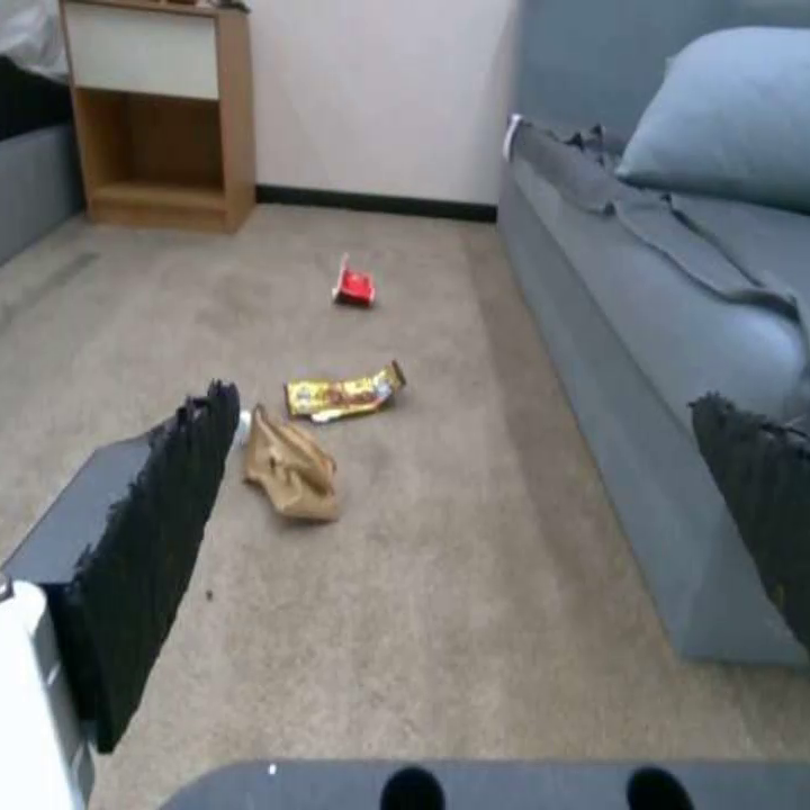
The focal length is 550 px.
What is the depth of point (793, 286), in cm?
49.5
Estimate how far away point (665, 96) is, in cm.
85.1
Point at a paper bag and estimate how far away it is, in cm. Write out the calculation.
Location: (293, 466)
Opposite edges: (249, 429), (336, 517)
Span in the image = sqrt((336 - 249)^2 + (517 - 429)^2) = 124 px
Actual span ≈ 16.5 cm
Distance from the camera = focal length * actual span / span in the image = 550 * 16.5 / 124 = 73.2 cm
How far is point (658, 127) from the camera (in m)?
0.82
